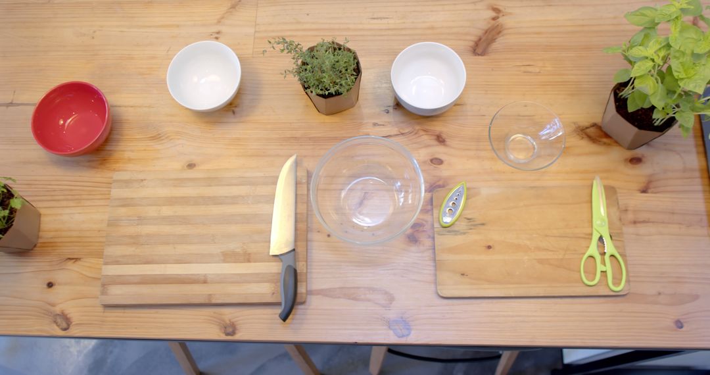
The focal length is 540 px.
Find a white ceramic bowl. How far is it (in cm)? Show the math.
Pixel: (428, 78)
Endpoints: (394, 88), (464, 67)
Size in pixels = √((464 - 394)² + (88 - 67)²) = 73 px
True size ≈ 14.6 cm
Depth = focal length × true size / size in pixels = 540 × 14.6 / 73 = 108.0 cm
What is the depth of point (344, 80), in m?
0.989
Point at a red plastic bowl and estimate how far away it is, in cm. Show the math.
Pixel: (71, 119)
Endpoints: (35, 137), (108, 101)
Size in pixels = √((108 - 35)² + (137 - 101)²) = 81 px
True size ≈ 16.4 cm
Depth = focal length × true size / size in pixels = 540 × 16.4 / 81 = 109.3 cm
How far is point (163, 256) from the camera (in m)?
1.012
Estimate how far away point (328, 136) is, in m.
1.073
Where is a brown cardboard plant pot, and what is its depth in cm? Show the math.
Pixel: (337, 99)
Endpoints: (323, 114), (359, 59)
Size in pixels = √((359 - 323)² + (114 - 59)²) = 66 px
True size ≈ 12.6 cm
Depth = focal length × true size / size in pixels = 540 × 12.6 / 66 = 103.1 cm
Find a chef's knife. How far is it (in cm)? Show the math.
Pixel: (286, 234)
Endpoints: (284, 321), (286, 162)
Size in pixels = √((286 - 284)² + (321 - 162)²) = 159 px
True size ≈ 29.2 cm
Depth = focal length × true size / size in pixels = 540 × 29.2 / 159 = 99.2 cm
